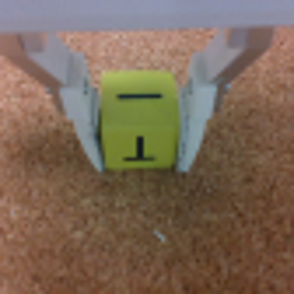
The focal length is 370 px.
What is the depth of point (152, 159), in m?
0.190
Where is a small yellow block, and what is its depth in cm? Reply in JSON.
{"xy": [141, 120], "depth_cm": 16.9}
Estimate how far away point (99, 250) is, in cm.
16.2
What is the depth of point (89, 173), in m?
0.183
